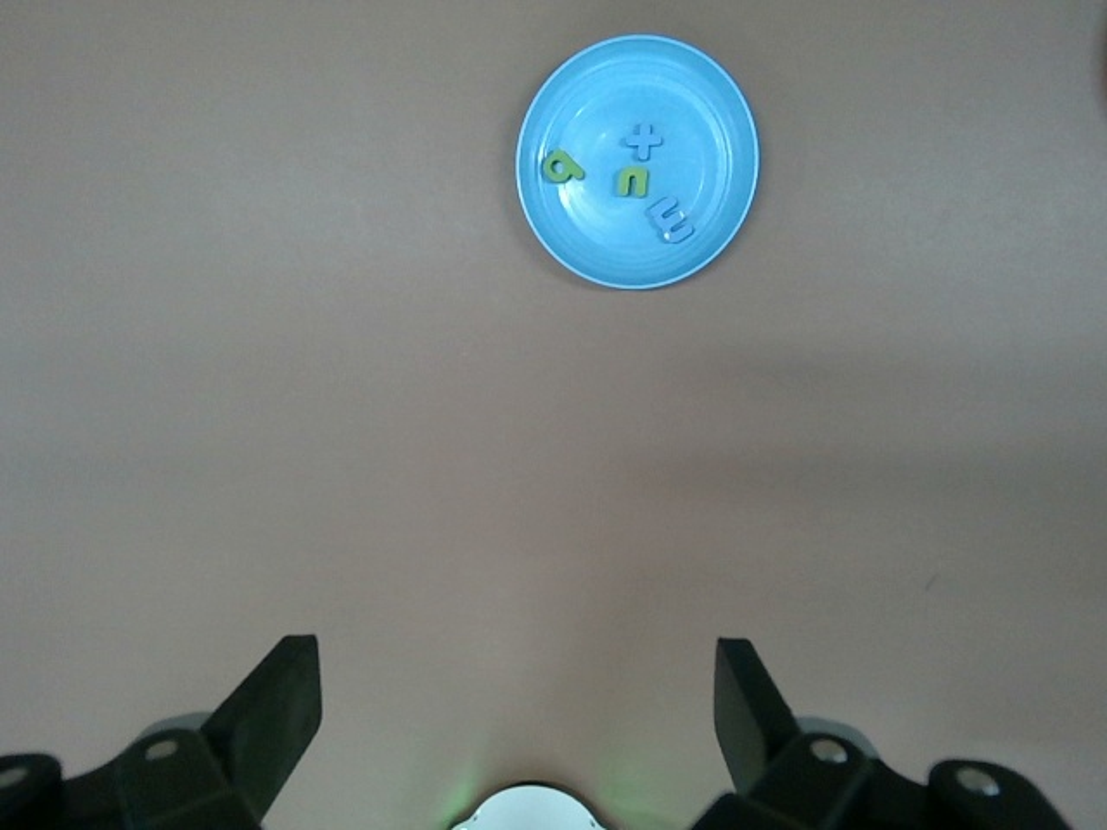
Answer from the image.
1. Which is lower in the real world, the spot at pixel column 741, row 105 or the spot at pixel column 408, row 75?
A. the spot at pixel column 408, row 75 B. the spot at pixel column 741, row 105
A
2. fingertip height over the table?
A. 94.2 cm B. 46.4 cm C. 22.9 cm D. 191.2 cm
B
